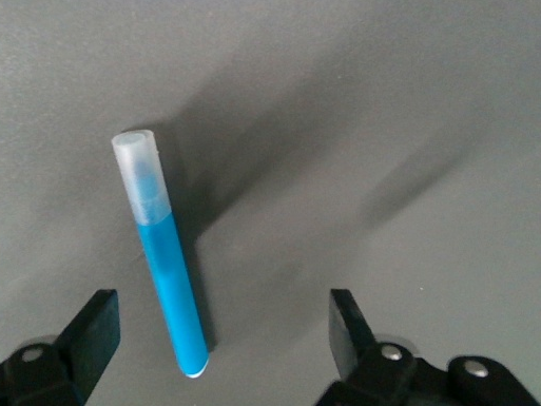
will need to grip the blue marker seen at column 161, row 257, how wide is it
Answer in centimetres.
1.5 cm
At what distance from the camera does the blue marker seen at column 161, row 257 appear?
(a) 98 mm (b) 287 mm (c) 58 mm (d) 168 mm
(d)
